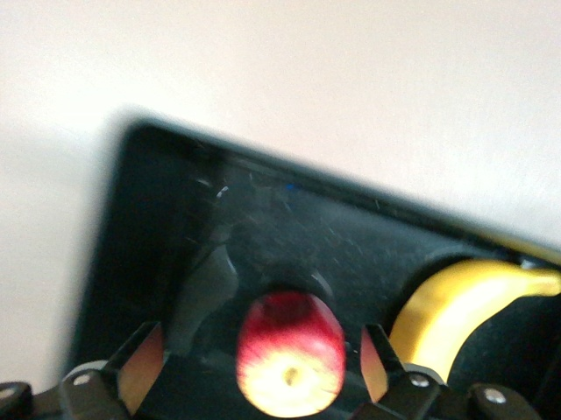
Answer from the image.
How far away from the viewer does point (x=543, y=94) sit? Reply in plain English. Seen from the camera, point (x=543, y=94) lies at a depth of 22.7 centimetres.
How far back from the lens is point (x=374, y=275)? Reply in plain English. Point (x=374, y=275) has a depth from the camera of 24.8 centimetres.
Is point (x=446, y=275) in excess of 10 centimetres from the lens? Yes.
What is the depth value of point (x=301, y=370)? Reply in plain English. From the viewpoint of this photo, point (x=301, y=370) is 18.7 centimetres away.
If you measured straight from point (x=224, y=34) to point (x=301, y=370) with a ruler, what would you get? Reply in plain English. Between point (x=224, y=34) and point (x=301, y=370), the distance is 22.2 centimetres.
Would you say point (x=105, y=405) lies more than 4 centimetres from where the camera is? Yes.
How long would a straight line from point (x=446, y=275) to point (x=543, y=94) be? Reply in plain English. Straight-line distance, point (x=446, y=275) to point (x=543, y=94): 13.8 centimetres.
